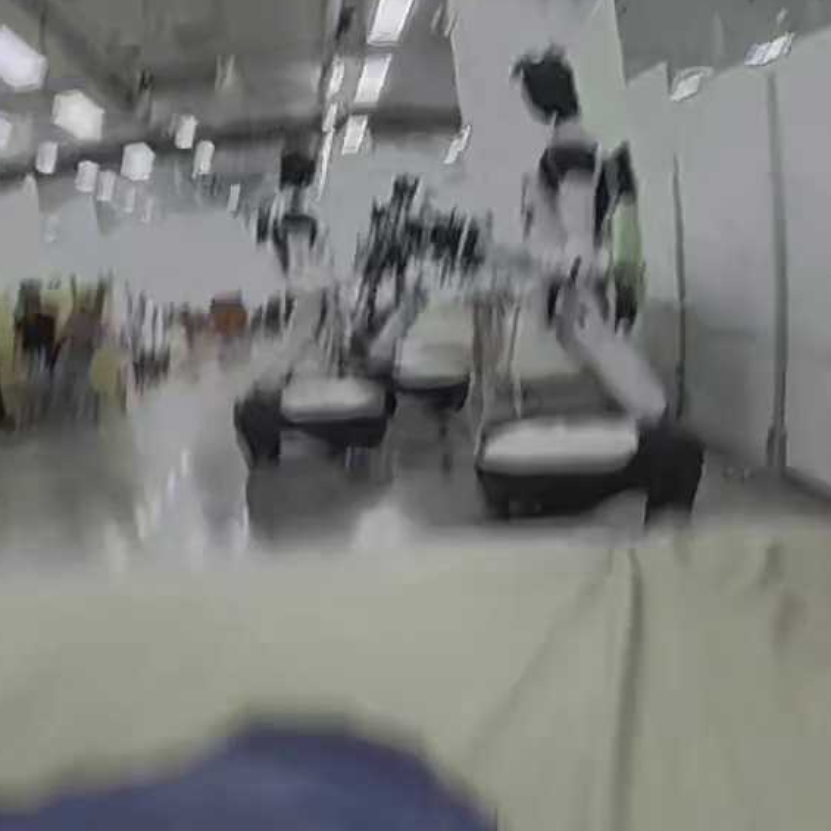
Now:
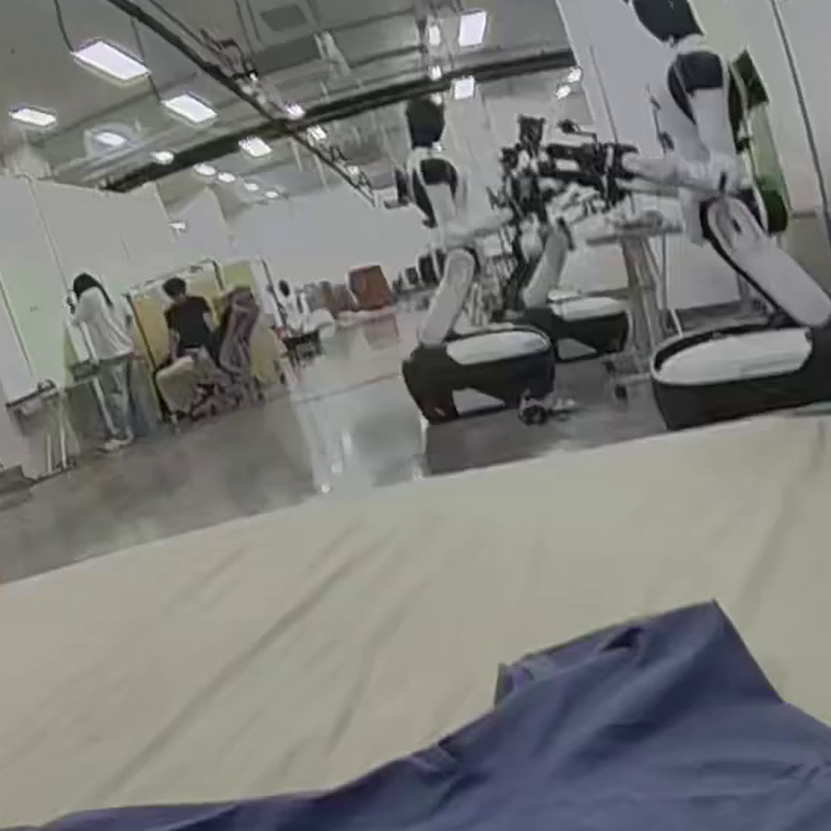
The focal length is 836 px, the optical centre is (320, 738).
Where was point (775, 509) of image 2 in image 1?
[533, 648]
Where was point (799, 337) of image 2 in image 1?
[628, 430]
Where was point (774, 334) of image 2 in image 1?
[604, 424]
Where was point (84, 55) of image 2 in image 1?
out of view
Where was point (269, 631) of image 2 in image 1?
out of view
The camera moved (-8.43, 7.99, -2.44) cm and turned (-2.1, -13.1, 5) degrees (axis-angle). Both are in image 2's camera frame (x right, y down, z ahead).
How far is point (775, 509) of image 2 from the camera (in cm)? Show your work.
Same point in image 1: (533, 648)
Lens distortion: too large to triangulate
Estimated depth ≈ 67.1 cm
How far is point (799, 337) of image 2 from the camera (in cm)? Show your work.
Same point in image 1: (628, 430)
Lens distortion: too large to triangulate
Estimated depth ≈ 208.1 cm
